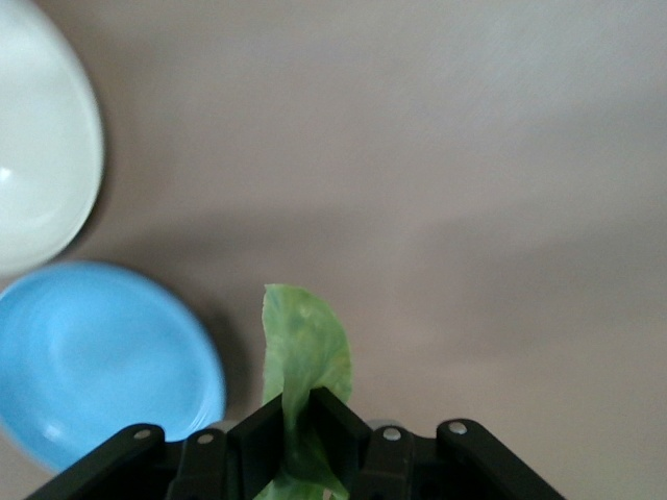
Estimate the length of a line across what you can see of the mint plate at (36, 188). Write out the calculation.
Physical size ≈ 15.9 cm
Opposite edges: (52, 24), (52, 257)
Size in pixels = 257 - 24 = 233 px
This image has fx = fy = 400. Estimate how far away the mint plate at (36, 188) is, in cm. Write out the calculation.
Distance from the camera = focal length · physical size / size in pixels = 400 · 15.9 / 233 = 27.3 cm
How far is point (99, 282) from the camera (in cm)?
30.0
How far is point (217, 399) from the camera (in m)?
0.309
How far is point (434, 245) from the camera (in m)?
0.284
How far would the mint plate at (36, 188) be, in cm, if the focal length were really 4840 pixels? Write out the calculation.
Distance from the camera = focal length · physical size / size in pixels = 4840 · 15.9 / 233 = 330.3 cm
